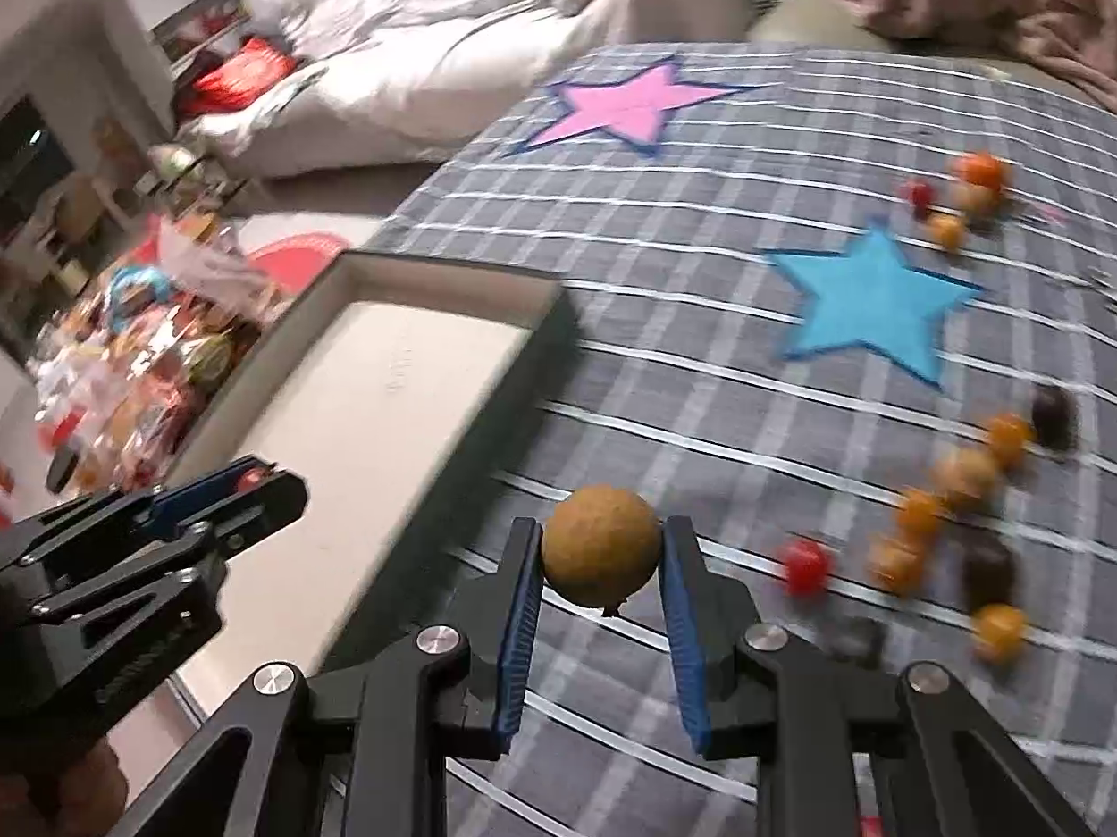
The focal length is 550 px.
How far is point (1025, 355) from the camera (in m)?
0.214
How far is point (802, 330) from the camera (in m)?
0.260
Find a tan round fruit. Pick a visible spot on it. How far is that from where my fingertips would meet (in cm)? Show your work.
Where the fingertips would meet: at (602, 549), depth ≈ 12.9 cm
Tan round fruit: at (603, 535), depth ≈ 10.3 cm
Forward = object depth - fingertip depth = 10.3 - 12.9 = -2.6 cm
Right of the fingertips ≈ 0.0 cm
Down from the fingertips ≈ -1.0 cm
Distance = √(forward² + right² + down²) = √((-2.6)² + 0.0² + (-1.0)²) = 2.8 cm
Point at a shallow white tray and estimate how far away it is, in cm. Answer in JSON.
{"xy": [399, 378], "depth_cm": 30.9}
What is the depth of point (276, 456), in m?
0.300
